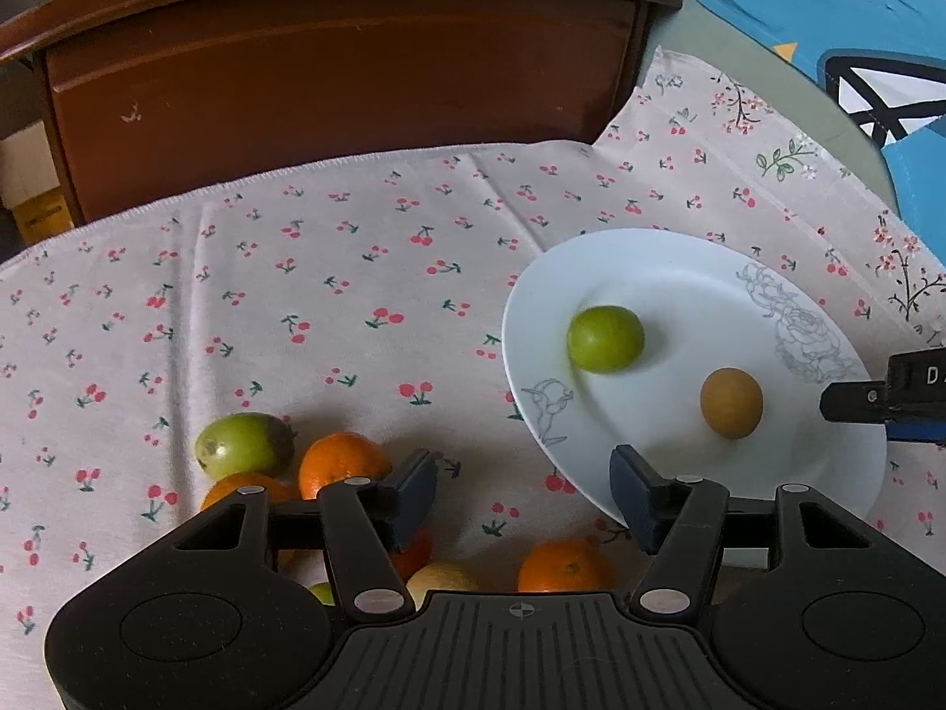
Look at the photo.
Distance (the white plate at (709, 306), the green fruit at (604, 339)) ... 8.8 cm
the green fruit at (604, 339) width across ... 3.4 cm
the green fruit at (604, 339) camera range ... 20.1 cm
